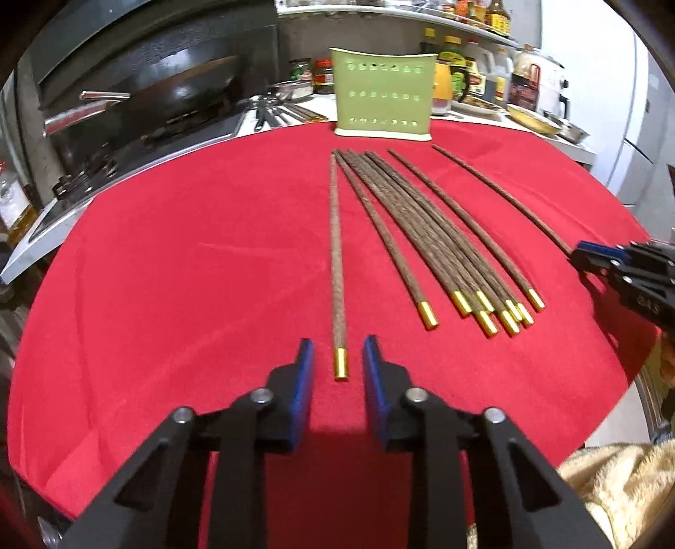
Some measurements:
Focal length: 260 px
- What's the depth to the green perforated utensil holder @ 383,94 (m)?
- 0.275 m from the camera.
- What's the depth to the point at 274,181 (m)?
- 0.248 m from the camera.
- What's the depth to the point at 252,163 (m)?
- 0.284 m from the camera.
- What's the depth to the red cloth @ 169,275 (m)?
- 0.174 m from the camera.
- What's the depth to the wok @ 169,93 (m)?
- 0.326 m from the camera.
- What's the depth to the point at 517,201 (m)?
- 0.213 m from the camera.
